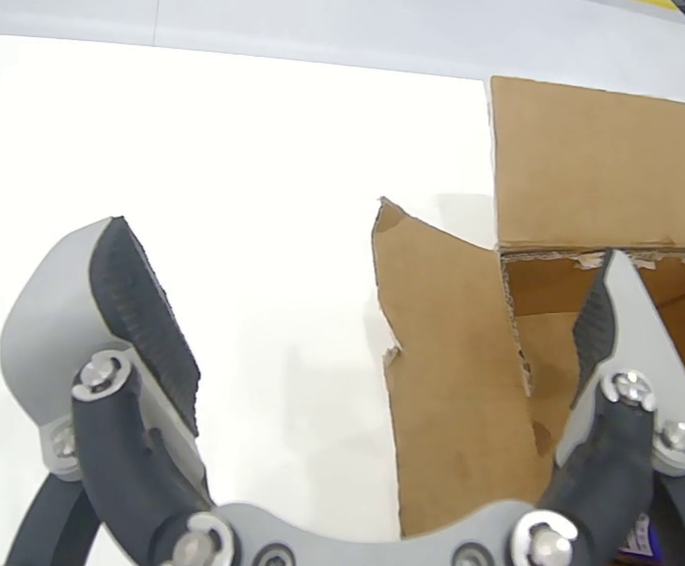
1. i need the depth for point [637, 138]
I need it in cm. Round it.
33
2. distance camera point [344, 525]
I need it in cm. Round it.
38
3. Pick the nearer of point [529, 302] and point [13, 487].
point [13, 487]
